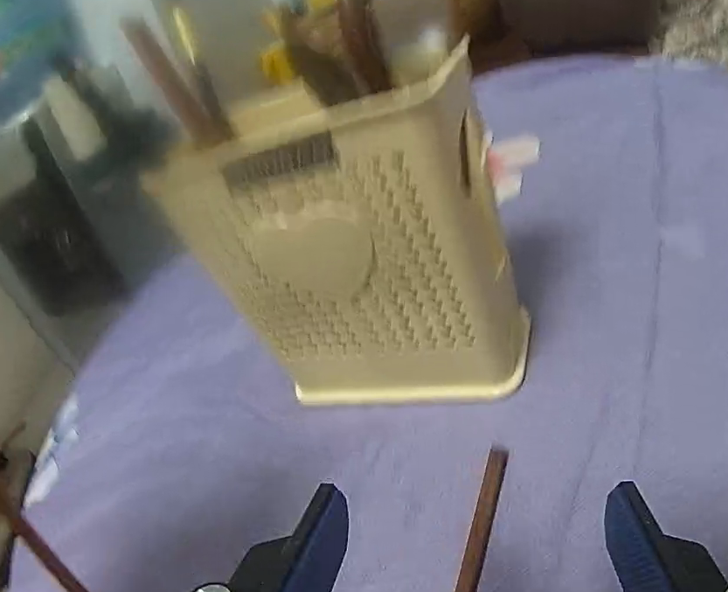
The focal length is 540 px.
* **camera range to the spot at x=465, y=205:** 19.6 cm
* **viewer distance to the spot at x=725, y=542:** 15.1 cm
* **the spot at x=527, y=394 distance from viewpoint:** 24.7 cm
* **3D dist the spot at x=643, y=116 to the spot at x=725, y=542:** 38.1 cm
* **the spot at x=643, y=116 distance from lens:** 41.1 cm
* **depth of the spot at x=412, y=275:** 21.9 cm
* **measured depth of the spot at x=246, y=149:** 19.7 cm
